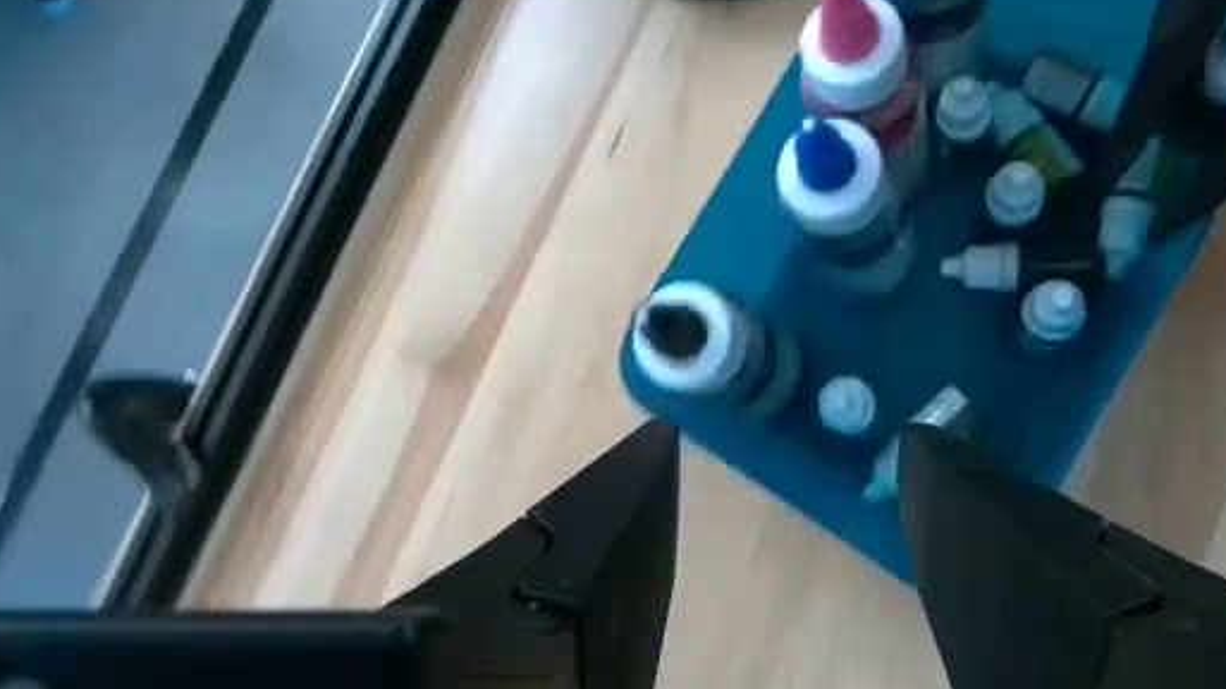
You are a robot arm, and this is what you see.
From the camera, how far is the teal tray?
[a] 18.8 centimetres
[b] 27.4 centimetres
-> b
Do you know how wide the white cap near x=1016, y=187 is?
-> 1.8 centimetres.
